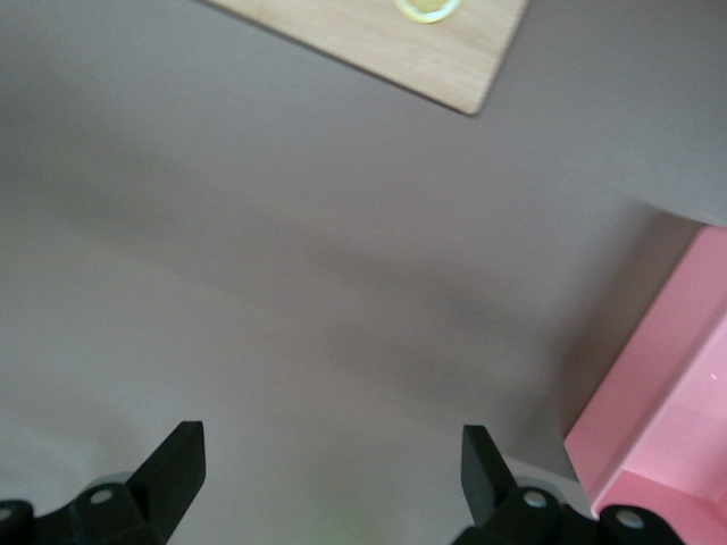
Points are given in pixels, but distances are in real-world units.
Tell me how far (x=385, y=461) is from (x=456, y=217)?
0.318 metres

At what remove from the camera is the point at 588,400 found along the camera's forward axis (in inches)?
20.47

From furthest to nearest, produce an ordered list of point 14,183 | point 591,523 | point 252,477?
1. point 252,477
2. point 14,183
3. point 591,523

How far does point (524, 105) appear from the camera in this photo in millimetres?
426

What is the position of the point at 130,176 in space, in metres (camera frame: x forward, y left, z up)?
(0.456, 0.247, 0.102)

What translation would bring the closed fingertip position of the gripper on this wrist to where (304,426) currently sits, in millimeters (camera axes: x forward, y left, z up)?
(377, 65, -128)

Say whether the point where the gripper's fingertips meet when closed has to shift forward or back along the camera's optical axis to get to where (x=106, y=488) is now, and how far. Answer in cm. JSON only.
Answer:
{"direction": "back", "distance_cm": 5.4}

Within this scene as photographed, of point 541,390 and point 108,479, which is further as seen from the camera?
point 108,479

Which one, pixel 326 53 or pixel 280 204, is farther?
pixel 280 204

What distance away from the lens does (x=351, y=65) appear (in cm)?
41.8

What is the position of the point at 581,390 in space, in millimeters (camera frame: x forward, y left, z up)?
(516, -254, -137)

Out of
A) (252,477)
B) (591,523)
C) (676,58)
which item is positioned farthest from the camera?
(252,477)

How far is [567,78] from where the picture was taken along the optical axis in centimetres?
41.8

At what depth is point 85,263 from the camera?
485mm

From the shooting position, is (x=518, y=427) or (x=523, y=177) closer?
(x=523, y=177)

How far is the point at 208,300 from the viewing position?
494mm

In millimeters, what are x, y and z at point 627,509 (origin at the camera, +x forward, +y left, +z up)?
(98, -59, -53)

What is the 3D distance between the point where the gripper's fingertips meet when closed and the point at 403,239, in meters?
0.324

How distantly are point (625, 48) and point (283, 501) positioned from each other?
0.644 m

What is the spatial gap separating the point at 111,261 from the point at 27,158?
0.131 meters

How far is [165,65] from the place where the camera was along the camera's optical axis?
423 mm

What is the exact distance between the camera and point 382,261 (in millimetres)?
476

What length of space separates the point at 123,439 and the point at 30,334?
0.170 metres

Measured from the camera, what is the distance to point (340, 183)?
45.3 cm

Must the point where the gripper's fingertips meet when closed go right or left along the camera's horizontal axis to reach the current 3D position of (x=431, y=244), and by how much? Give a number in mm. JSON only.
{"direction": "right", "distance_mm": 80}

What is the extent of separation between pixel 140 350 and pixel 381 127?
0.375 metres

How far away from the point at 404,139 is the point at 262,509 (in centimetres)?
50.1
